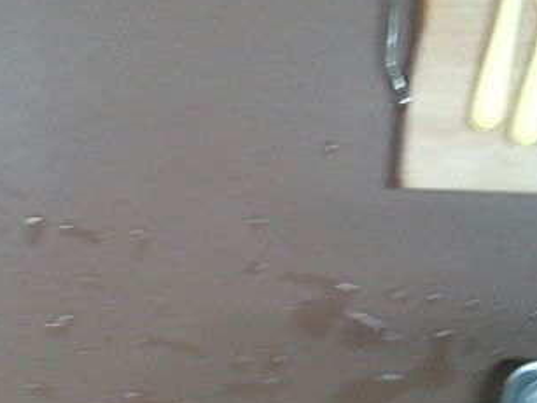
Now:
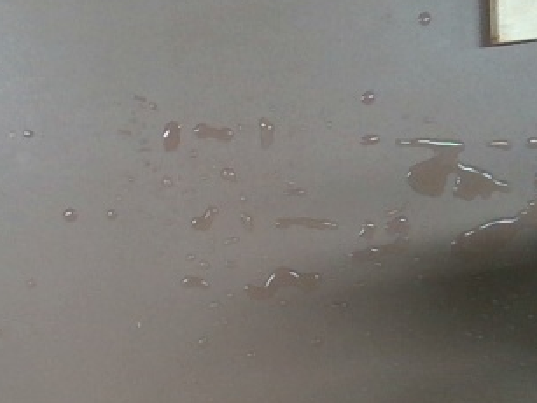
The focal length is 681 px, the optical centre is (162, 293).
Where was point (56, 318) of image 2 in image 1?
out of view
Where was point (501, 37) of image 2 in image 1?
[408, 182]
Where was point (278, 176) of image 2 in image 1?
[148, 291]
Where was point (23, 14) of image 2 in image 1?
out of view
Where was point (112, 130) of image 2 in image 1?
out of view
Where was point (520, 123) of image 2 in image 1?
[420, 275]
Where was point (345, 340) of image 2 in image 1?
out of view
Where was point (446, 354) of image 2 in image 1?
out of view
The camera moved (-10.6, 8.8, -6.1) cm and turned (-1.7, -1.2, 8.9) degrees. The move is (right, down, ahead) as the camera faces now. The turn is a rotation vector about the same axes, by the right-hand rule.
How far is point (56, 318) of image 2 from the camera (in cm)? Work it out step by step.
Same point in image 1: out of view, so can't triangulate
Depth by eye ≈ 64.0 cm
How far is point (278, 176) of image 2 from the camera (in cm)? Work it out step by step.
Same point in image 1: (148, 291)
Lens distortion: small
Without the rotation = (148, 291) rotated by (1.7, 1.2, -8.9) degrees = (160, 272)
Shift in x = 160 - 278 = -118 px
Pixels from centre = 160 - 162 = -2 px
Depth = (focal length * move right - pixels from centre * move ahead) / shift = (681 * (-10.6) - (-2) * (-6.1)) / (-118) = (-7218.6 - 12.2) / (-118) = -7230.8 / (-118) = 61.3 cm
